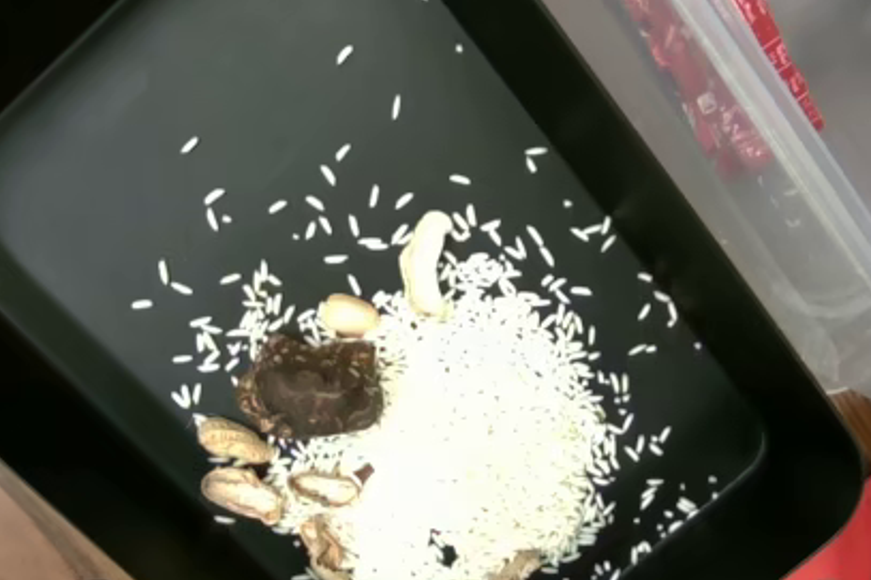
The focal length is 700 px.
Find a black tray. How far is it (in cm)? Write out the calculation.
Pixel: (182, 60)
Edge pixels: (115, 557), (567, 51)
Apparent size = sqrt((567 - 115)**2 + (557 - 51)**2) = 678 px
Actual size ~ 18.8 cm
Distance = focal length * actual size / apparent size = 700 * 18.8 / 678 = 19.4 cm
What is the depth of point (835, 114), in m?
0.224
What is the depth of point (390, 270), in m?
0.221
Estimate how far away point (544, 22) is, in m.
0.176
